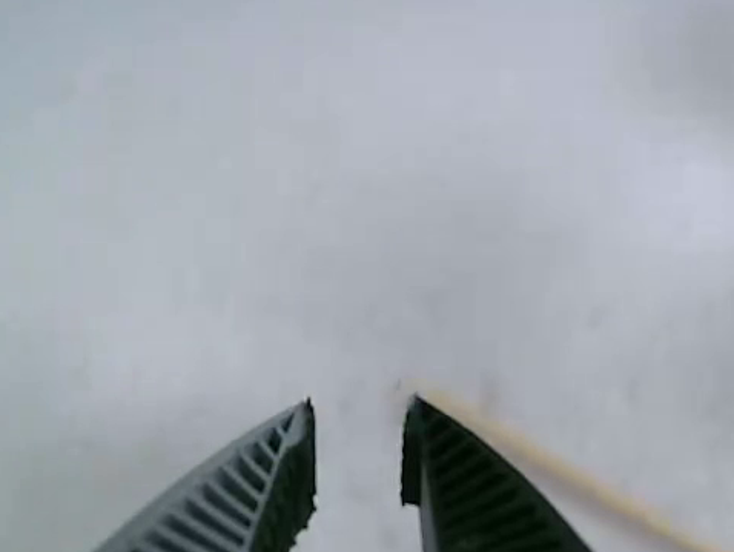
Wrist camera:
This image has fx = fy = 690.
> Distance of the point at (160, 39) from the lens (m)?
~0.336m.
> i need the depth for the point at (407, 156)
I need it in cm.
~28.0cm.
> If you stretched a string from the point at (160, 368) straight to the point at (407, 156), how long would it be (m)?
~0.126m.
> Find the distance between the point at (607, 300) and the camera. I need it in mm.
~236mm.
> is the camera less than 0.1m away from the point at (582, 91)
No.
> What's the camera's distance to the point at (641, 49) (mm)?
~303mm.
